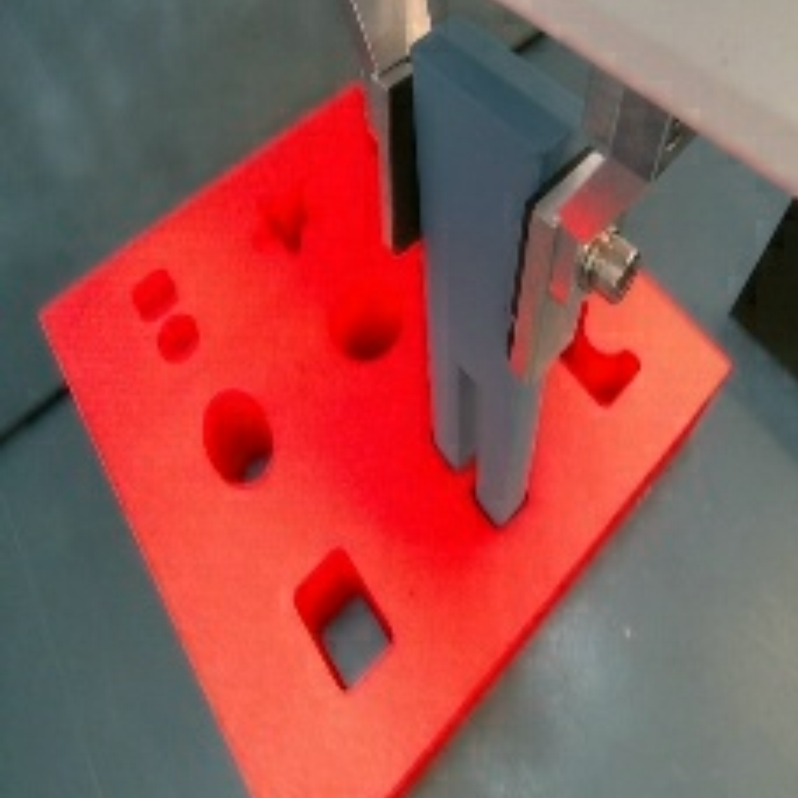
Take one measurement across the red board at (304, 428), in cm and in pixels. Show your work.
Physical size ≈ 23.8 cm
Opposite edges: (106, 265), (536, 618)
Apparent size = sqrt((536 - 106)^2 + (618 - 265)^2) = 556 px
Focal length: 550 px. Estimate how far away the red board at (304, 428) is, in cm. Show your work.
Depth = focal length * physical size / apparent size = 550 * 23.8 / 556 = 23.5 cm
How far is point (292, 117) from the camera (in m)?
0.333
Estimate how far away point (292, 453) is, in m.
0.229
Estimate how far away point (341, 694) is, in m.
0.193
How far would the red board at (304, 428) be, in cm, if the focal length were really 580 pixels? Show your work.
Depth = focal length * physical size / apparent size = 580 * 23.8 / 556 = 24.8 cm
